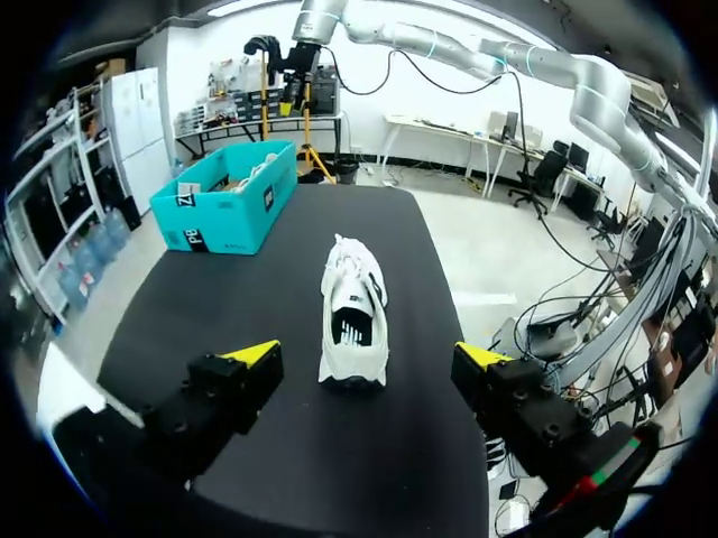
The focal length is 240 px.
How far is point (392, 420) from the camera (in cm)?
26.3
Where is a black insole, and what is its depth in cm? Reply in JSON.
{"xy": [348, 318], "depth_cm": 31.8}
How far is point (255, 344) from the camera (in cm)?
32.9
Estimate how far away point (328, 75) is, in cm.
201.4
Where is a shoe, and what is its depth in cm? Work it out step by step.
Position in the image: (367, 299)
Endpoints: (324, 309), (384, 310)
Apparent span = √((384 - 324)² + (310 - 309)²) = 60 px
Actual span ≈ 7.9 cm
Depth = focal length · actual span / apparent span = 240 · 7.9 / 60 = 31.6 cm
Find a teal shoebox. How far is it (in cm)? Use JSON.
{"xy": [226, 221], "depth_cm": 41.7}
